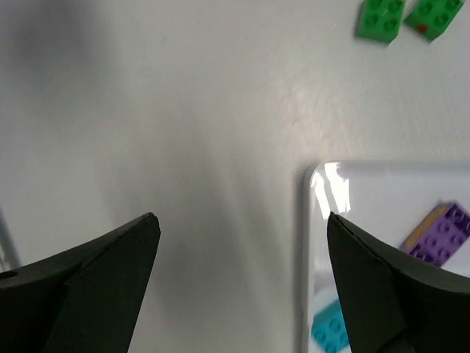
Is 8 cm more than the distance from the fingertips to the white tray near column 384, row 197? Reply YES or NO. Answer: NO
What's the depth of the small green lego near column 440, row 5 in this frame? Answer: about 25.5 cm
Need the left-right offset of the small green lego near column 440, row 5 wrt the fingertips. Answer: right: 15.6 cm
